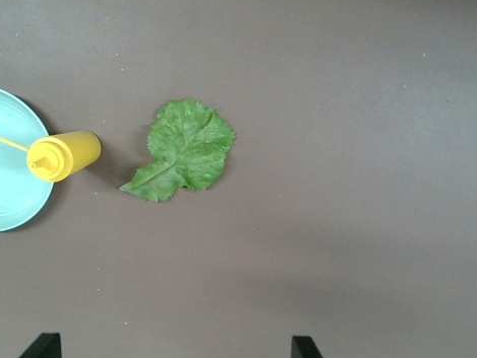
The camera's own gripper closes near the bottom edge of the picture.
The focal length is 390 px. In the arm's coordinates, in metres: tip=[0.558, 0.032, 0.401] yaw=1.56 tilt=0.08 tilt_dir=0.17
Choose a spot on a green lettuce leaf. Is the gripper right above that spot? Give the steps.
Green lettuce leaf: at (190, 141)
Going straight down, the gripper lands at: (191, 190)
Error right in the image ≈ 0.000 m
Error up in the image ≈ 0.069 m
Image right, in the arm's axes = (cos(yaw), sin(yaw)) = (cos(1.56), sin(1.56)) = (0.011, 1.000)
Image up, in the arm's axes = (-sin(yaw), cos(yaw)) = (-1.000, 0.011)
Move = error right × image right + error up × image up = 0.000 × (0.011, 1.000) + 0.069 × (-1.000, 0.011) = (-0.069, 0.001) m
Target = tip + move = (0.558, 0.032) + (-0.069, 0.001) = (0.489, 0.033) m
Length of the move = √((-0.069)² + 0.001²) = 0.069 m
Lined up (within 0.02 m)? 0.069 ≥ 0.02, so no
